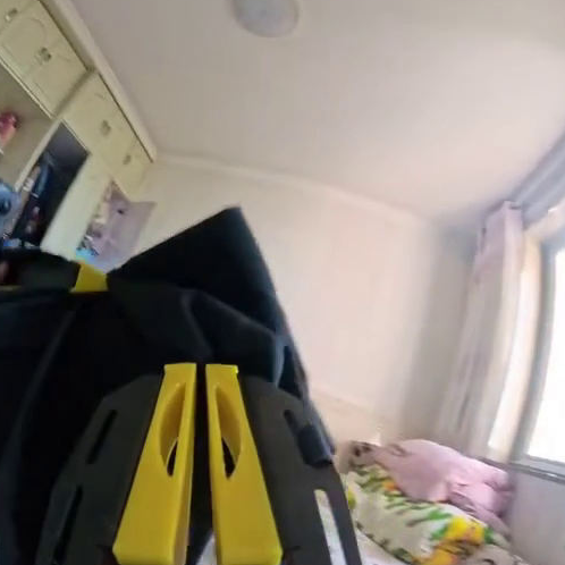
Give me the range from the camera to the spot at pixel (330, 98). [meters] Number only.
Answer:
2.81
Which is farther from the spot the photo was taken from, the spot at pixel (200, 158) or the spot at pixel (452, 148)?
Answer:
spot at pixel (200, 158)
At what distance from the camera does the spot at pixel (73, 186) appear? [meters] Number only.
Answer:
2.92
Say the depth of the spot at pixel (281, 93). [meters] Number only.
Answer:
2.92
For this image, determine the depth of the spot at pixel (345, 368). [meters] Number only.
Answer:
3.13
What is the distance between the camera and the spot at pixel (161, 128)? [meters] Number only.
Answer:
3.70
